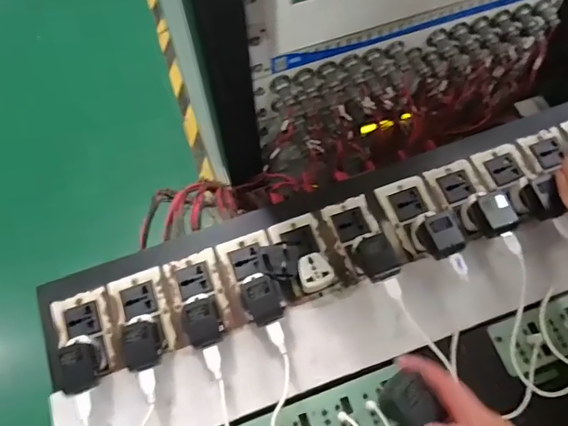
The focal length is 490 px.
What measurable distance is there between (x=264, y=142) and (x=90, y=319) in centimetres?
35.4

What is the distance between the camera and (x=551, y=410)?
2.617 ft

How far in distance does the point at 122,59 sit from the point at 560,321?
138.8 centimetres

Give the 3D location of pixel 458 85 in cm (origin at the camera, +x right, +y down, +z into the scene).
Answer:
(26.6, -19.5, 74.6)

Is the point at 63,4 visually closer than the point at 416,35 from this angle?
No

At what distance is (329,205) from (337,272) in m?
0.095

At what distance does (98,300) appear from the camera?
59.7 centimetres

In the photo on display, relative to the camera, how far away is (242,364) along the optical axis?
0.563m

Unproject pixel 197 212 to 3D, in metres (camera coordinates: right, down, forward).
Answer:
(-0.119, 0.000, 0.672)

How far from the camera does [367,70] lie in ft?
2.269

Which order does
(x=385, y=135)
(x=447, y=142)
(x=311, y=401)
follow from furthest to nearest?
(x=447, y=142) > (x=385, y=135) > (x=311, y=401)

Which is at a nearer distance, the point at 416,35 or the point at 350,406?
the point at 350,406

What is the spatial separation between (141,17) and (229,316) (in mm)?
1252

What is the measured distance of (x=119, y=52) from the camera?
1.511 m

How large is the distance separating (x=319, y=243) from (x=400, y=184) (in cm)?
13.8

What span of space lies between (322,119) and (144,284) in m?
0.354

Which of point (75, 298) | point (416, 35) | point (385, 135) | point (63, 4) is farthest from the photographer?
point (63, 4)

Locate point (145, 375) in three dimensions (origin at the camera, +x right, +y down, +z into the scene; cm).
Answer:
(-14.6, 17.1, 51.6)

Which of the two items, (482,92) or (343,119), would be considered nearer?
(343,119)

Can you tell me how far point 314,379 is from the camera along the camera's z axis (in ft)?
1.799

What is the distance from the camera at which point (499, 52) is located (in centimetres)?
72.4

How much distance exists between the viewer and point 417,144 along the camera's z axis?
0.754 m

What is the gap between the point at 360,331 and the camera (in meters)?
0.572
